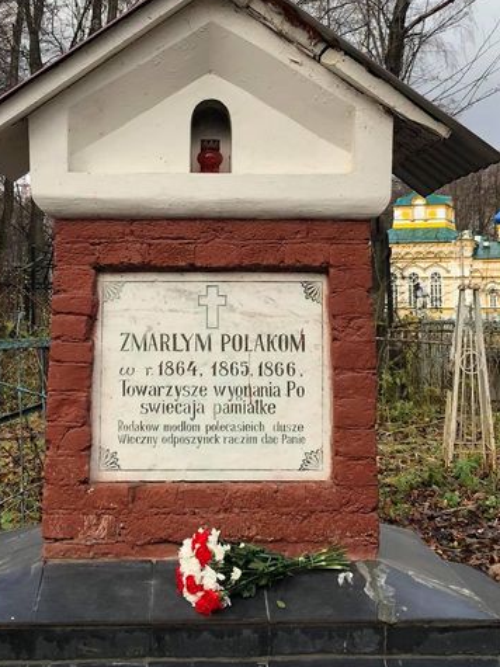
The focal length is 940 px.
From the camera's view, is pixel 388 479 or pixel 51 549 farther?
pixel 388 479

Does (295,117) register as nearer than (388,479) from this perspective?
Yes

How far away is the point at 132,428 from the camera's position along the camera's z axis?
201 inches

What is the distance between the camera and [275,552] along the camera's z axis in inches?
199

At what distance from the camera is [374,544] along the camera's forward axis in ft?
16.9

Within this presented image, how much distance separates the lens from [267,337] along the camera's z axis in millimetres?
5149

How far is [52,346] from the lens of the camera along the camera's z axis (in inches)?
199

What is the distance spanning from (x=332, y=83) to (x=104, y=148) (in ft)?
4.30

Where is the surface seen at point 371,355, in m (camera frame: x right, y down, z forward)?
(0.65, 0.11, 5.09)

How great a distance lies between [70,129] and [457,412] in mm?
6927

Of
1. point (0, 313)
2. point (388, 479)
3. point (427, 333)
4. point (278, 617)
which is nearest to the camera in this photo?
point (278, 617)

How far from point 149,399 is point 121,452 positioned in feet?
1.06

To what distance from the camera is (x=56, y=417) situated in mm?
5013

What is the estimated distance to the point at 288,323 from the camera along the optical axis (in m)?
5.16

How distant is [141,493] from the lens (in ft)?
16.6

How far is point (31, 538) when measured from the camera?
584cm

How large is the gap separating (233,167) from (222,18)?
81cm

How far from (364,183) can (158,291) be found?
127 cm

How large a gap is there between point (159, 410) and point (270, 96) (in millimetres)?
1851

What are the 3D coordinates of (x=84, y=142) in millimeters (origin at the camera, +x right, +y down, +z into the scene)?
(-923, -1070, 5141)

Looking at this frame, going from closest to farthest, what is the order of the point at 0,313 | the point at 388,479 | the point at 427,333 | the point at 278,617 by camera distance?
the point at 278,617 < the point at 388,479 < the point at 427,333 < the point at 0,313

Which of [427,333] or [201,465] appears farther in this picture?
[427,333]

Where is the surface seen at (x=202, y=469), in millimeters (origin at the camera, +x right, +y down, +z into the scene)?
(-256, 727, 5113)
